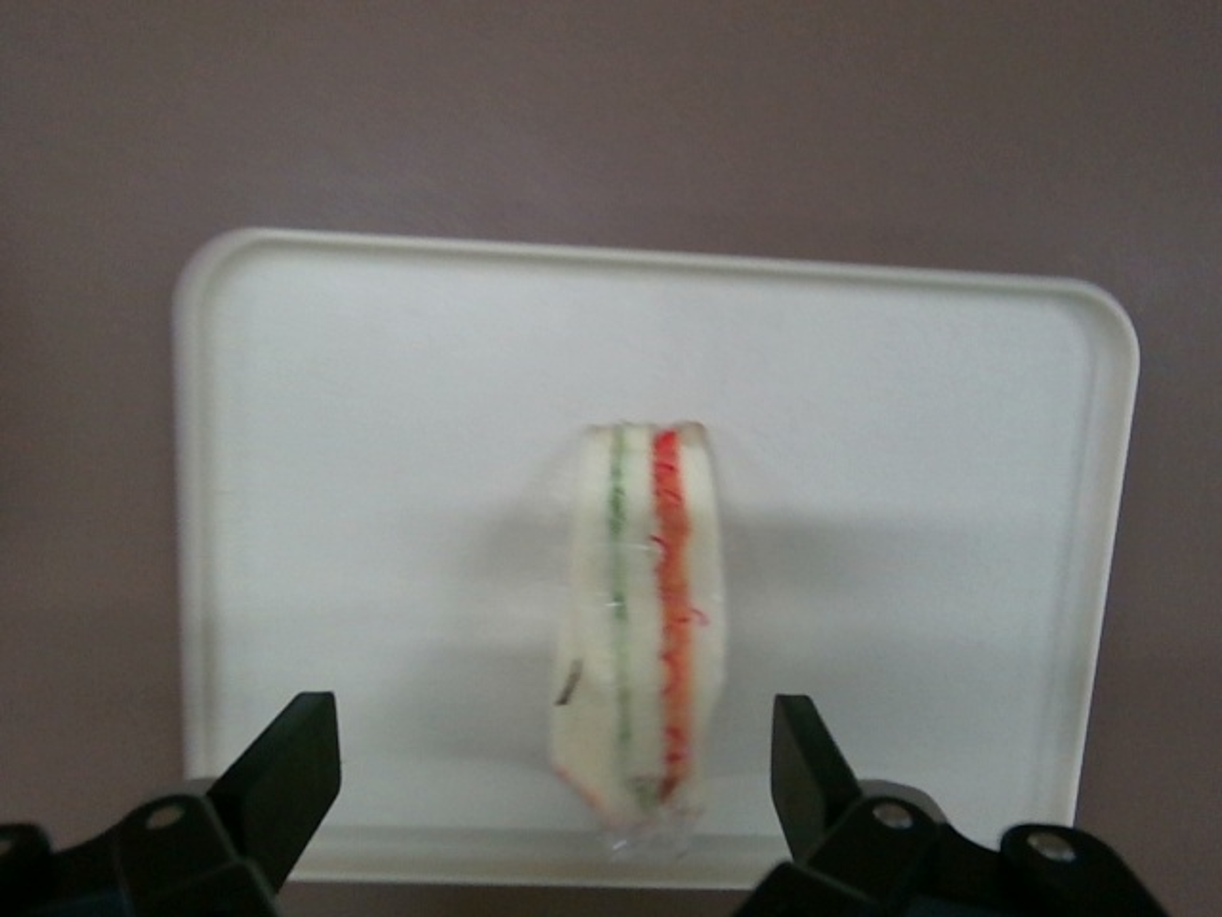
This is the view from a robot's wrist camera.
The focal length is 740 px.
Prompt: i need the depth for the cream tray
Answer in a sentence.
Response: The range from the camera to the cream tray is 29.6 centimeters.

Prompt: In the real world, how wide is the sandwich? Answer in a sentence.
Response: The breadth of the sandwich is about 5.9 centimeters.

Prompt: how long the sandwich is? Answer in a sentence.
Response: The real-world length of the sandwich comes to approximately 14.4 centimeters.

